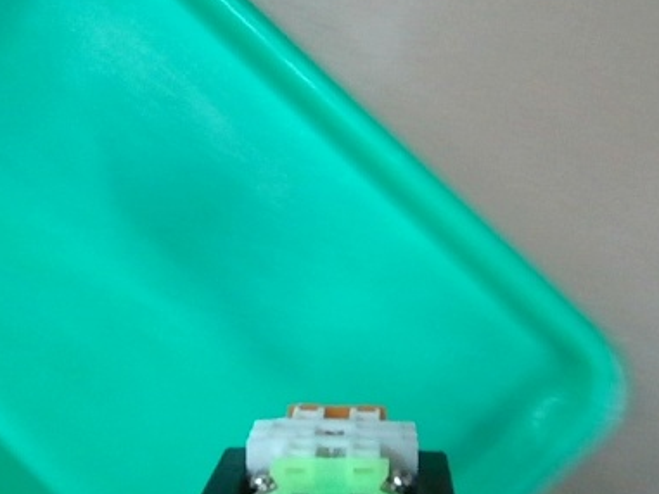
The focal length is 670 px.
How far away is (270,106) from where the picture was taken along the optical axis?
0.275 m

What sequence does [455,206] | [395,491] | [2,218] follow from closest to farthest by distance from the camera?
[395,491], [455,206], [2,218]

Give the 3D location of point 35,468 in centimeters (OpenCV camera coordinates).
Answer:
(-13.8, 10.5, 32.1)

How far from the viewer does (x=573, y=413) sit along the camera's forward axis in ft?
0.817

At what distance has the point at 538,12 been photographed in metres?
0.248

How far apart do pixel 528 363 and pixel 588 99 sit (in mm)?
106

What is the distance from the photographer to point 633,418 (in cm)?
25.8

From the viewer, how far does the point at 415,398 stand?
27.8cm

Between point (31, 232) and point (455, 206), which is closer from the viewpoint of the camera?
point (455, 206)

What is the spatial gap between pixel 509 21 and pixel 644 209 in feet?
0.289

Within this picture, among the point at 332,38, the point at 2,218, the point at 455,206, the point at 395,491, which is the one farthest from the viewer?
the point at 2,218

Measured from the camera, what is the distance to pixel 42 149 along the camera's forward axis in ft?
0.986

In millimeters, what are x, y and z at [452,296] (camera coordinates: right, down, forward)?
(50, 20, 269)

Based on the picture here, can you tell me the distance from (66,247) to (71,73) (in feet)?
0.247

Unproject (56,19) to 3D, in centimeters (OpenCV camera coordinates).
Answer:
(-11.5, -9.6, 29.2)

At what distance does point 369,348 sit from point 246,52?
0.129 m

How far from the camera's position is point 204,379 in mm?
298

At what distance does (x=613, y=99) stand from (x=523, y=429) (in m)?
0.134

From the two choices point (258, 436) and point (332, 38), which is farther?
point (332, 38)

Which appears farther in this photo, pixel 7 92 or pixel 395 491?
pixel 7 92

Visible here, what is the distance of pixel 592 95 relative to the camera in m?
0.247

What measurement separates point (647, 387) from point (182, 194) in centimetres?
20.6

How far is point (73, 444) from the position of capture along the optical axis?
1.038ft
